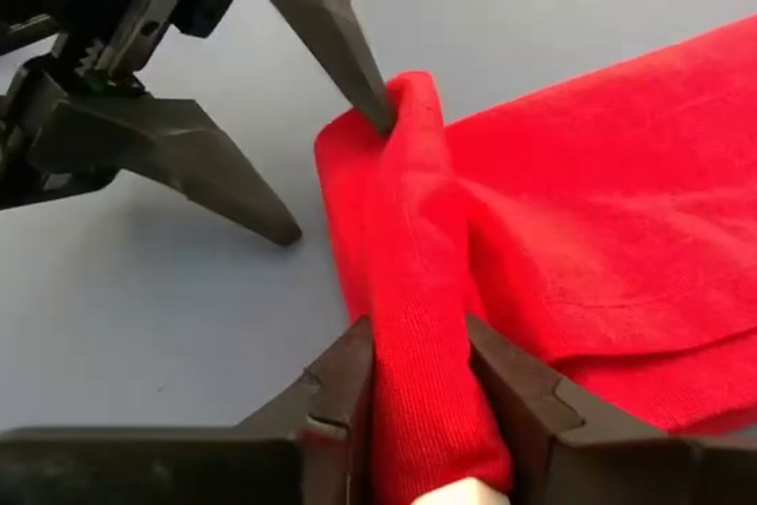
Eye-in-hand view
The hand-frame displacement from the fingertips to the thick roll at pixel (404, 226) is 0.00 m to the left, 0.03 m up and 0.00 m back.
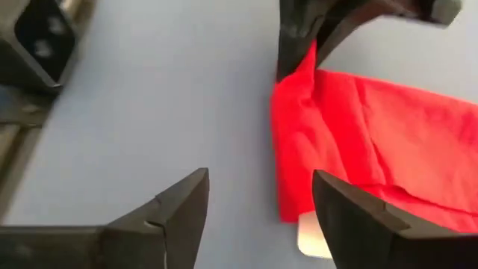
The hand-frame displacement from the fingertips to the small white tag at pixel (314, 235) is 0.04 m to the right, 0.06 m down and 0.02 m forward.
